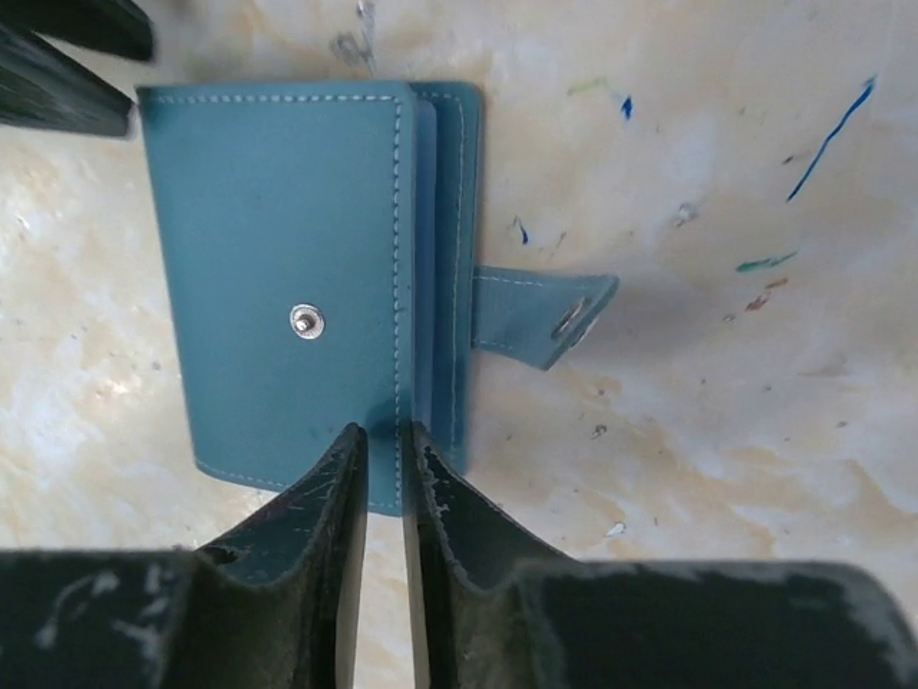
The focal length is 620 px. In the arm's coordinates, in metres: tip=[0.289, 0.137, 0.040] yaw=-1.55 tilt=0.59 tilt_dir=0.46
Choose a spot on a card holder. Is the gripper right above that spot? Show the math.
Card holder: at (339, 302)
Going straight down, the gripper lands at: (389, 427)
Error right in the picture: about -0.012 m
Error up in the picture: about 0.031 m
Picture right, in the arm's axes = (cos(yaw), sin(yaw)) = (cos(-1.55), sin(-1.55)) = (0.021, -1.000)
Picture up, in the arm's axes = (-sin(yaw), cos(yaw)) = (1.000, 0.021)
Move = error right * picture right + error up * picture up = -0.012 * (0.021, -1.000) + 0.031 * (1.000, 0.021) = (0.031, 0.013) m
Target = tip + move = (0.289, 0.137) + (0.031, 0.013) = (0.320, 0.150) m
Distance to move = sqrt(0.031^2 + 0.013^2) = 0.034 m
Lined up (within 0.02 m)? 0.034 >= 0.02, so no
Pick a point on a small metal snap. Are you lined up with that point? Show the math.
Small metal snap: at (304, 315)
Going straight down, the gripper lands at: (389, 427)
Error right in the picture: about -0.021 m
Error up in the picture: about 0.027 m
Picture right, in the arm's axes = (cos(yaw), sin(yaw)) = (cos(-1.55), sin(-1.55)) = (0.021, -1.000)
Picture up, in the arm's axes = (-sin(yaw), cos(yaw)) = (1.000, 0.021)
Move = error right * picture right + error up * picture up = -0.021 * (0.021, -1.000) + 0.027 * (1.000, 0.021) = (0.027, 0.022) m
Target = tip + move = (0.289, 0.137) + (0.027, 0.022) = (0.316, 0.159) m
Distance to move = sqrt(0.027^2 + 0.022^2) = 0.035 m
Lined up (within 0.02 m)? 0.035 >= 0.02, so no
